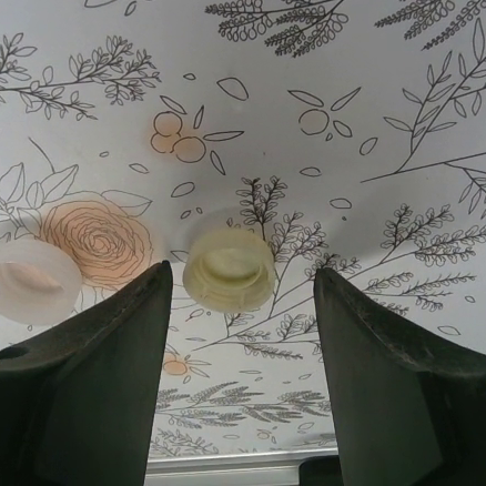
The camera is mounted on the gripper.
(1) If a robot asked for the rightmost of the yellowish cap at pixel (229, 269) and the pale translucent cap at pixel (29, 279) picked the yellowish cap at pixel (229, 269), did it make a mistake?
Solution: no
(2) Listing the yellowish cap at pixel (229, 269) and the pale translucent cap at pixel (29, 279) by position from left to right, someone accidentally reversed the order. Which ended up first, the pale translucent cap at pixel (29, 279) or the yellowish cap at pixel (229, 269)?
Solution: the yellowish cap
